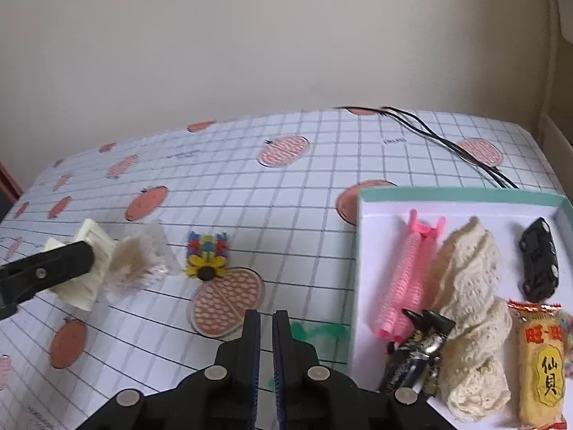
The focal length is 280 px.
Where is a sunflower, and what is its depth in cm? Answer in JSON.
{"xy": [207, 258], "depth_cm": 22.9}
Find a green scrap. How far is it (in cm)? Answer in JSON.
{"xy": [317, 331], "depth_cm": 19.9}
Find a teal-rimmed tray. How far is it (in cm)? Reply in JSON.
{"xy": [460, 194], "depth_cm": 20.3}
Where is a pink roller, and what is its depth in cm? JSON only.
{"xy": [405, 283], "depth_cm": 17.5}
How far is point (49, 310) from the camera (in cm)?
29.6
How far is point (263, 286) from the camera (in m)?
0.238
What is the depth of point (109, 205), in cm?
40.6
